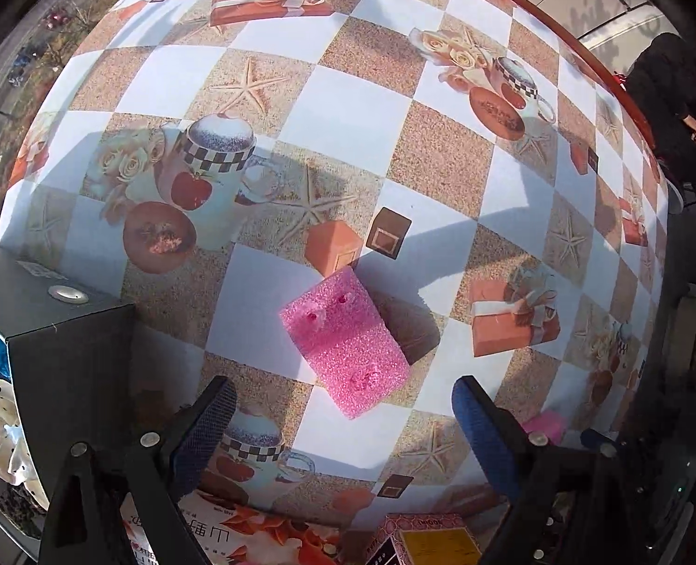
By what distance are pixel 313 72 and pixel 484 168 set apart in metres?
0.128

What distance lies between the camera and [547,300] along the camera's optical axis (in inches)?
7.20

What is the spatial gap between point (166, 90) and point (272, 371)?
7.79 inches

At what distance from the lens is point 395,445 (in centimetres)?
16.8

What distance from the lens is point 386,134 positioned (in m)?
0.156

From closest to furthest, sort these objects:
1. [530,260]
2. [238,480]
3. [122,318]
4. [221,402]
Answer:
[221,402]
[122,318]
[238,480]
[530,260]

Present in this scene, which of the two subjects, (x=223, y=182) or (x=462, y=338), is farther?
(x=462, y=338)

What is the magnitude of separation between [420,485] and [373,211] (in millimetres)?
199

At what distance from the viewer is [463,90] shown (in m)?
0.162

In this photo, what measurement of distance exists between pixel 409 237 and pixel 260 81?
0.446 feet

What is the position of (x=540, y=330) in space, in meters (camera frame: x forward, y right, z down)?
(0.183, 0.149, 0.035)

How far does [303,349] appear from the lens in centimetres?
13.4

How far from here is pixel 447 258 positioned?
166 millimetres

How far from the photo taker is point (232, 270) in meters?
0.146

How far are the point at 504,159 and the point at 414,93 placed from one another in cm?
7.8

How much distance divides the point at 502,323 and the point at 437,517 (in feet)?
0.572

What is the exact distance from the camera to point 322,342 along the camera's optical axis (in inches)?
5.36

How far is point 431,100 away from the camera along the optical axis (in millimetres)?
159

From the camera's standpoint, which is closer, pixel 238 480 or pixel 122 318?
pixel 122 318

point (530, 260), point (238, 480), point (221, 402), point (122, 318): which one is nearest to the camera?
point (221, 402)

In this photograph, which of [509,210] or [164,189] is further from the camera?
[509,210]

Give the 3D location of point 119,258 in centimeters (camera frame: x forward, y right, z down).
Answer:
(13.3, -13.9, -1.7)

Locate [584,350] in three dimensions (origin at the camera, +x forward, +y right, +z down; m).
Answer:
(0.197, 0.224, 0.060)
